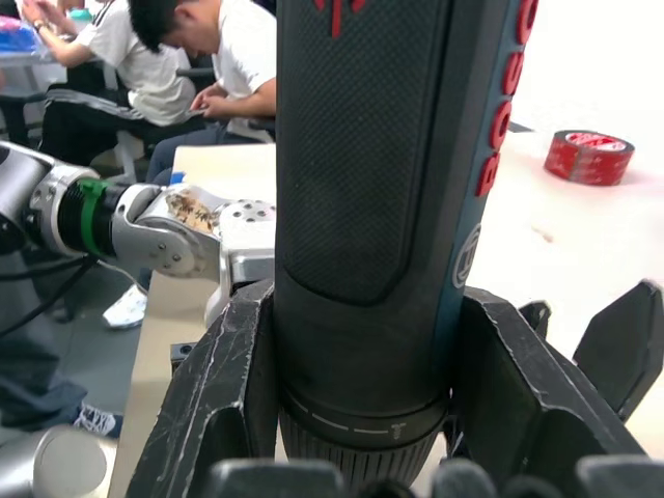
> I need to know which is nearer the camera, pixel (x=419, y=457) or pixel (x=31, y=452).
Pixel (x=419, y=457)
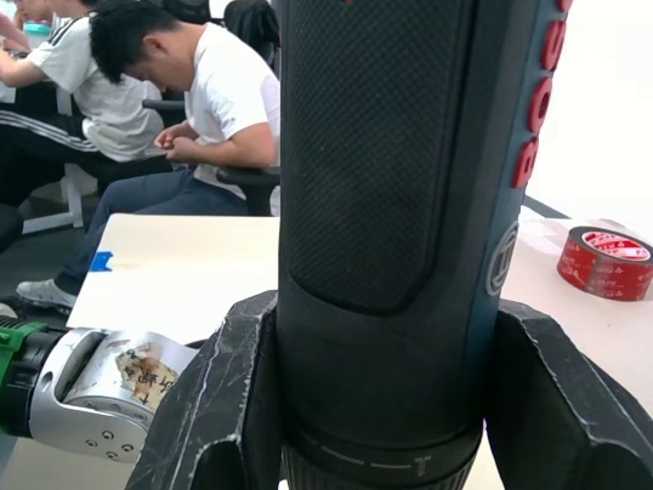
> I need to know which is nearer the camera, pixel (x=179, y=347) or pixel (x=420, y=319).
Pixel (x=420, y=319)
